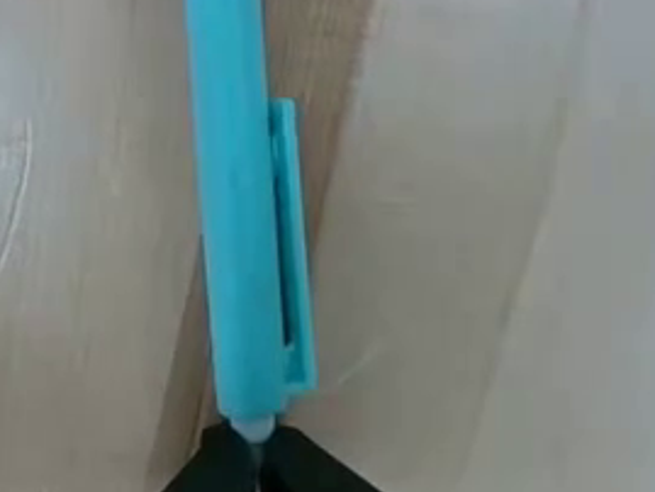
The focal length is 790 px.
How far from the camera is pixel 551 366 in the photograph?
0.356 feet

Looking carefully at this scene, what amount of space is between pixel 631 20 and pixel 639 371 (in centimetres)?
4.4

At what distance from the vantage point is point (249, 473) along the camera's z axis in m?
0.087

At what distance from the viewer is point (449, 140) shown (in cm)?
10.4

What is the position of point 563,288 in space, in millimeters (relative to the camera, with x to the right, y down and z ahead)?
(30, 6, 108)

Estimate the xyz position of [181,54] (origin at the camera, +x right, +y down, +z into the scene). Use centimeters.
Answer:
(-1.8, -2.3, 9.7)

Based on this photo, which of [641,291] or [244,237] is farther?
[641,291]

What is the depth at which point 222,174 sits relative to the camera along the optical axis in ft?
0.292

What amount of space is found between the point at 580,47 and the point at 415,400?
4.8cm

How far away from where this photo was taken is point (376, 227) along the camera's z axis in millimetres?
103

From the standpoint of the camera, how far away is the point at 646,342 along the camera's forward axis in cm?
11.1

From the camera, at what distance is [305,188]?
0.101 m

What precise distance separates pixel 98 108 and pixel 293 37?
25 millimetres

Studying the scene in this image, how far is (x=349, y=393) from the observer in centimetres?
10.4

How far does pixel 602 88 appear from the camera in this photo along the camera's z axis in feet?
0.350

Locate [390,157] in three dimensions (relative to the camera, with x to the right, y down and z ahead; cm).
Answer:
(0.7, -1.1, 10.2)

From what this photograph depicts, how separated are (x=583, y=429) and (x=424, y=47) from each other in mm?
54

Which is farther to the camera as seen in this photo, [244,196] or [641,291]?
[641,291]

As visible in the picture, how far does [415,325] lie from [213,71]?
41 mm

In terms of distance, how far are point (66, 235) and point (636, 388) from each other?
77 millimetres
